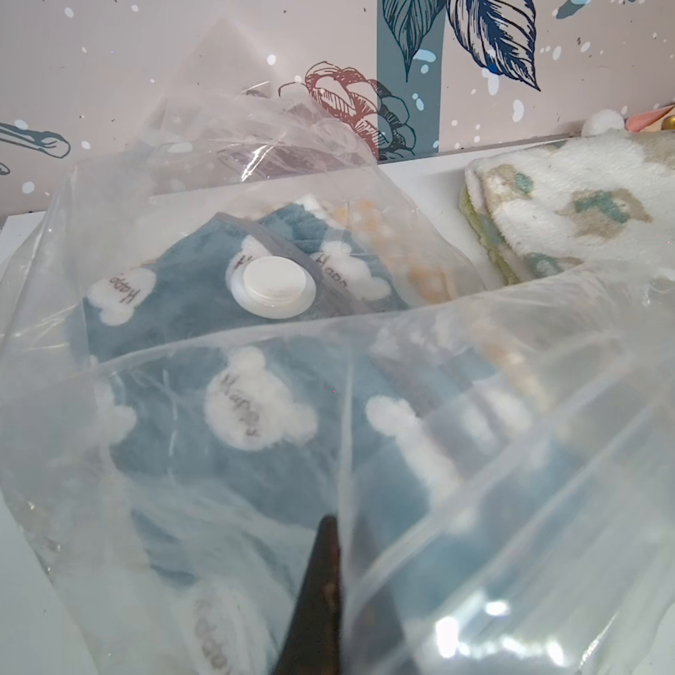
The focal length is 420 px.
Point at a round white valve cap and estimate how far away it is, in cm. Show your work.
Location: (272, 287)
Endpoints: (230, 287), (315, 287)
Apparent span = 315 − 230 = 85 px
Actual span ≈ 6.4 cm
Depth = focal length × actual span / apparent span = 420 × 6.4 / 85 = 31.6 cm
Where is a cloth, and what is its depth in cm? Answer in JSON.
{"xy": [617, 196], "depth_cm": 41.3}
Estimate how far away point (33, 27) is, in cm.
43.6
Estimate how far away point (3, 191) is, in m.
0.549
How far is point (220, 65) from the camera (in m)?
0.492
